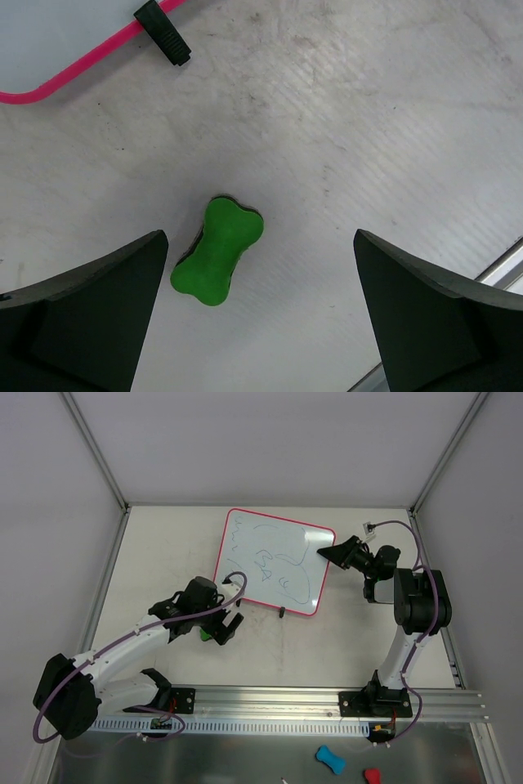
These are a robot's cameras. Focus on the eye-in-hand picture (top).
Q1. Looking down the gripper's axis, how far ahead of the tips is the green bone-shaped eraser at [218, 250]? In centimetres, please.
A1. 2.6

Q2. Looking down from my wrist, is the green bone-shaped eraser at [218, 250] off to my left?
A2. yes

